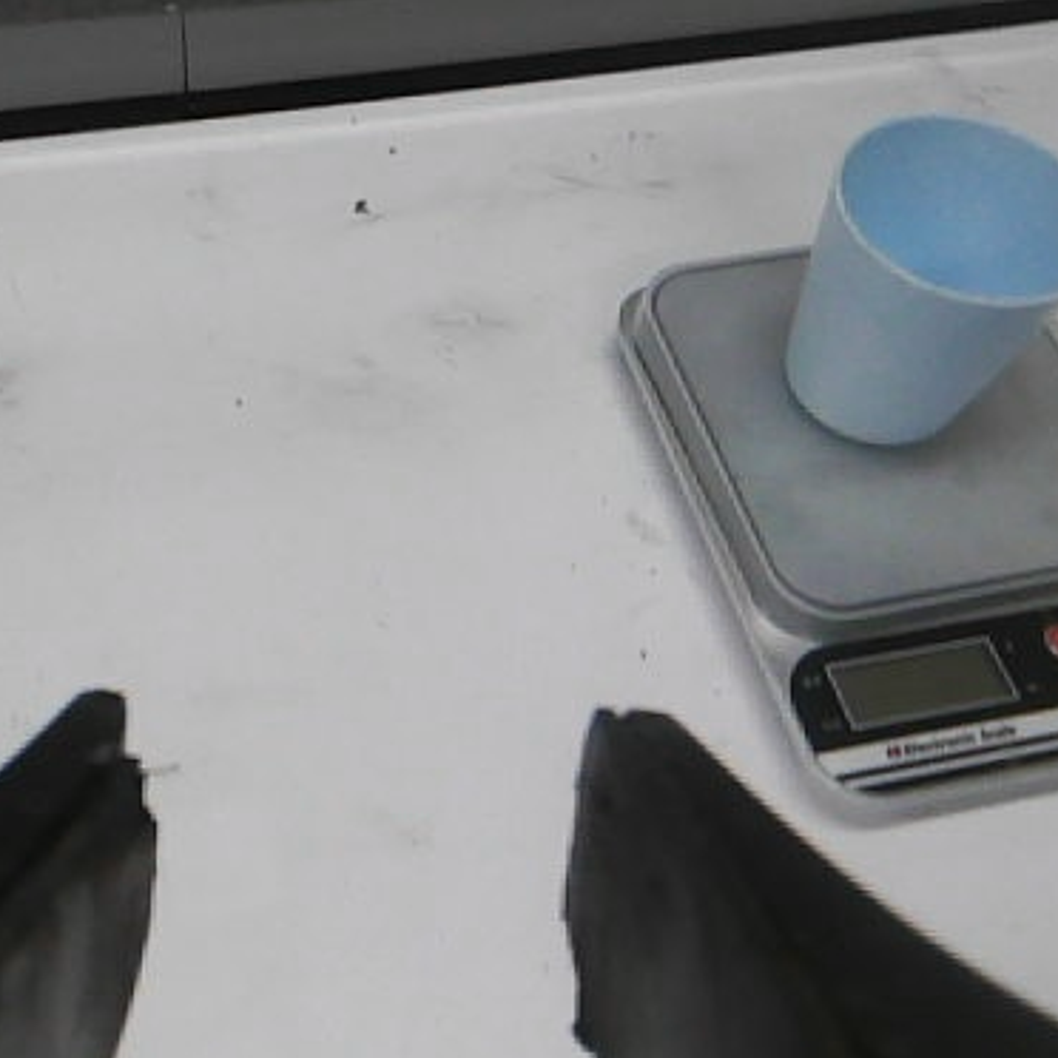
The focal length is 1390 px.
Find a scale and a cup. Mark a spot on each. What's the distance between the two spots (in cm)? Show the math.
Scale: at (974, 618), depth ≈ 43.0 cm
Cup: at (962, 228), depth ≈ 42.0 cm
Gap in the image plane ≈ 11.8 cm
Depth gap = 43.0 − 42.0 = 1.0 cm
Total distance = √(gap in the image plane² + depth gap²) = √(11.8² + 1.0²) = 11.8 cm
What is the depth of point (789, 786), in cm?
41.5
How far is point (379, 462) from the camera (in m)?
0.474
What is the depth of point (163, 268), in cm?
51.8
